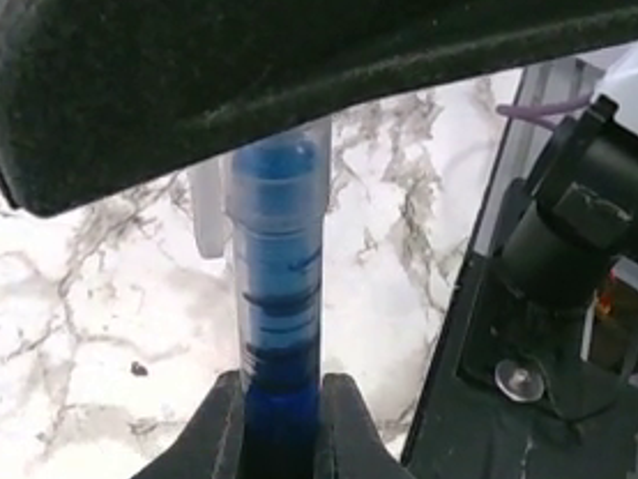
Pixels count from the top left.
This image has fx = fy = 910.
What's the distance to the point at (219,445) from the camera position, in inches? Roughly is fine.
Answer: 4 in
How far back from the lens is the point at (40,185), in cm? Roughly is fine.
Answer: 7 cm
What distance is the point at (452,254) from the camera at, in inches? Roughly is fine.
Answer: 23 in
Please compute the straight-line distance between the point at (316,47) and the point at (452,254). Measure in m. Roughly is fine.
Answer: 0.52 m
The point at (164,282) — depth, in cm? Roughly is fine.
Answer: 50 cm
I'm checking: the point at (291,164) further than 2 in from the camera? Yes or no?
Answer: Yes
